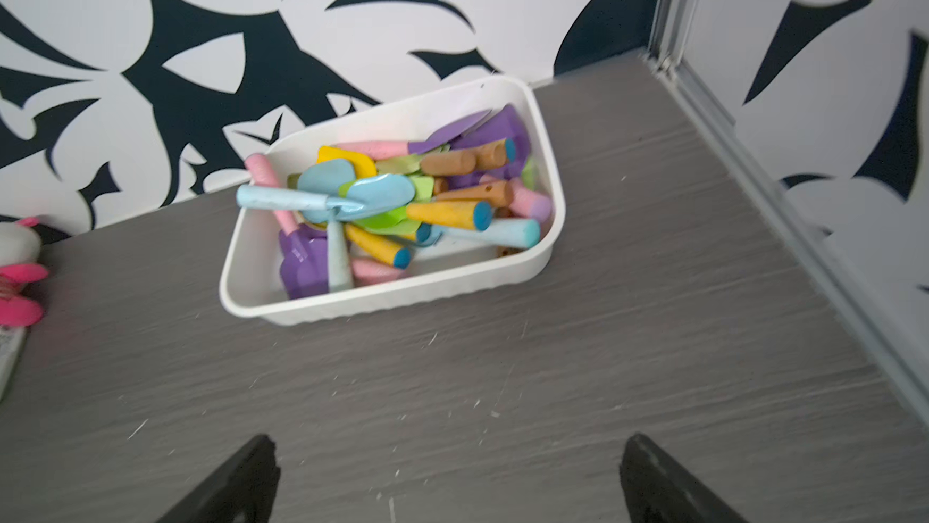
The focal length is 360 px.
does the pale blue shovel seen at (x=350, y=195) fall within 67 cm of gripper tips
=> yes
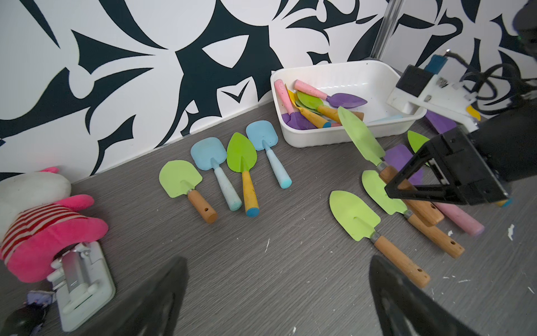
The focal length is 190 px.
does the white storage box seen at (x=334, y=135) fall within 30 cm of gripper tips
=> no
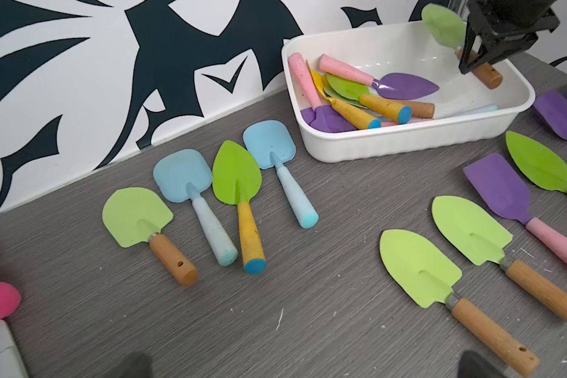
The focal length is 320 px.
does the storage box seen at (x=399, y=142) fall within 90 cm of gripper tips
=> yes
